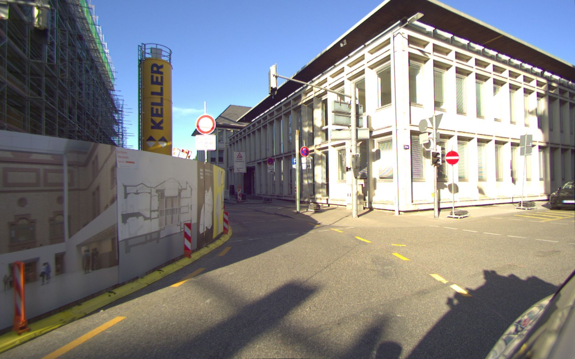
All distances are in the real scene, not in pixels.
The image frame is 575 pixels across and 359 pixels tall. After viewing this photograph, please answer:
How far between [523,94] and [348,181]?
44.5 feet

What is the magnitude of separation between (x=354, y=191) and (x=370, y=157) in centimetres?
344

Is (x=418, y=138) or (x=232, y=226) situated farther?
(x=418, y=138)

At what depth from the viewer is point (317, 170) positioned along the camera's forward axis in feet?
70.5

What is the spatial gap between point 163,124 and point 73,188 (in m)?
21.5

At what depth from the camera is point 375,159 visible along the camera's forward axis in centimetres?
1618

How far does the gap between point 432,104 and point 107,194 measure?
18.0 metres

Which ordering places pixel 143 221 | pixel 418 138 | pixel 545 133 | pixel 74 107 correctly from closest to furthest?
pixel 143 221, pixel 418 138, pixel 545 133, pixel 74 107

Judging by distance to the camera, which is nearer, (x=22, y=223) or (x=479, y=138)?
(x=22, y=223)

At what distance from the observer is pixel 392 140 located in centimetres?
1508

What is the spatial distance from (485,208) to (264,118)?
73.5 feet

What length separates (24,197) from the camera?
3.24 meters

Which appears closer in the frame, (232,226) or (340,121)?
(232,226)

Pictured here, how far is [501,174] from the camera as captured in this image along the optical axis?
1922 cm

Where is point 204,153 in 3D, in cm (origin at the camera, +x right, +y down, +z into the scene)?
(-1328, -362, 5017)

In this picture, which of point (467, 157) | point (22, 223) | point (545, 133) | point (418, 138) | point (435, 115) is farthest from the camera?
point (545, 133)

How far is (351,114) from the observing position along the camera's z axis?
13.7m

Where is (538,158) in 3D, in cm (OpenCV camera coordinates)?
(1785, -119, 2087)

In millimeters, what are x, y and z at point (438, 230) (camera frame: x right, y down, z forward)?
(4998, 1681, 9586)

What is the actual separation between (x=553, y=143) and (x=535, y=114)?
2.88 meters

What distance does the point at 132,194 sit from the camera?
15.4 ft

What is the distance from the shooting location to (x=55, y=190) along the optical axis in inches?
139

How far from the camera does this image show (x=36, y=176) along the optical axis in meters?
3.35
